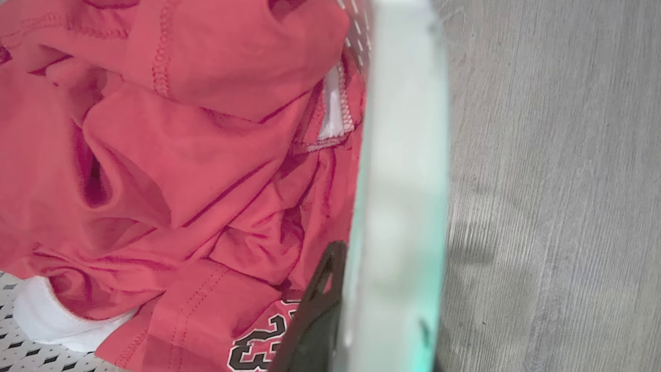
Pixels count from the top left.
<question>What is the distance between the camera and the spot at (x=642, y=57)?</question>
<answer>It's roughly 14.0 in from the lens.</answer>
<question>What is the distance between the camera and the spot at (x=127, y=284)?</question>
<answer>It's roughly 6.8 in from the lens.</answer>
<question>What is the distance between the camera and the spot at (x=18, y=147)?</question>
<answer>It's roughly 6.3 in from the lens.</answer>
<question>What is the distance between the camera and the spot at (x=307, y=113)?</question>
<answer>It's roughly 6.0 in from the lens.</answer>
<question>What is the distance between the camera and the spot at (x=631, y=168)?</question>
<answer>It's roughly 13.8 in from the lens.</answer>
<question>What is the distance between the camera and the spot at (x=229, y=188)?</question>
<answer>It's roughly 6.0 in from the lens.</answer>
